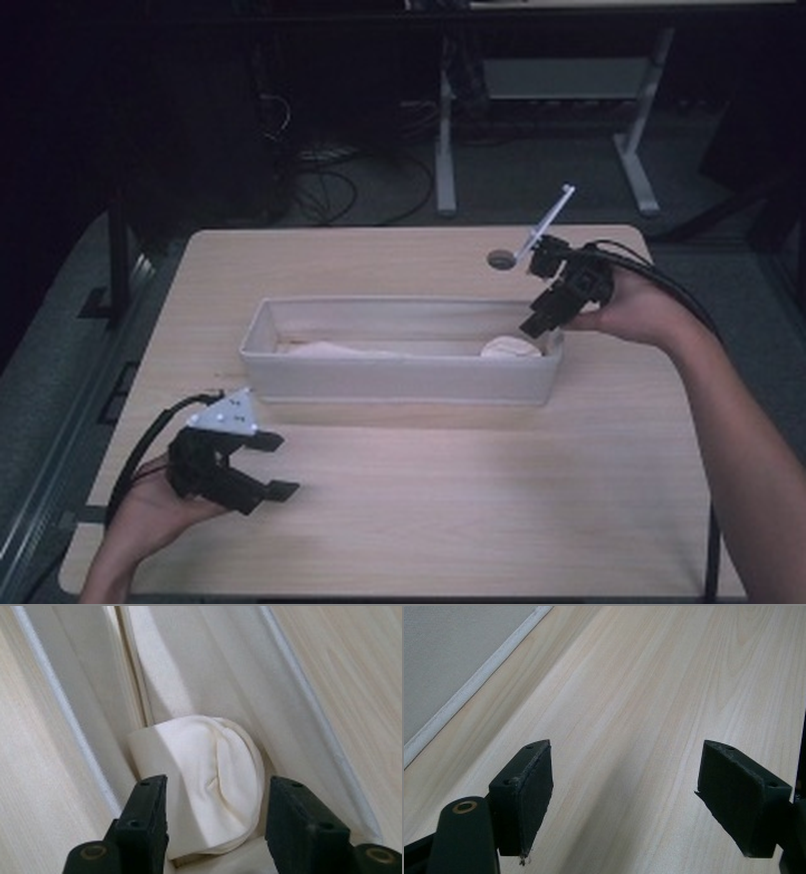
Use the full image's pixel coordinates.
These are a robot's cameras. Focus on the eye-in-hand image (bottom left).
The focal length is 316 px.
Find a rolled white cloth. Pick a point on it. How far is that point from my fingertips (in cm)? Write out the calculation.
Where the fingertips would meet: pixel (211, 795), depth ~ 11.2 cm
Rolled white cloth: pixel (206, 783), depth ~ 19.1 cm
Ahead = object depth - fingertip depth = 19.1 - 11.2 = 7.9 cm
Right of the fingertips ~ 0.3 cm
Down from the fingertips ~ -0.2 cm
Total distance = sqrt(ahead**2 + right**2 + down**2) = sqrt(7.9**2 + 0.3**2 + (-0.2)**2) = 7.9 cm
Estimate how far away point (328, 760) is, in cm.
14.3
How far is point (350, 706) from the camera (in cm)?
24.2
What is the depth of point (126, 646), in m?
0.23
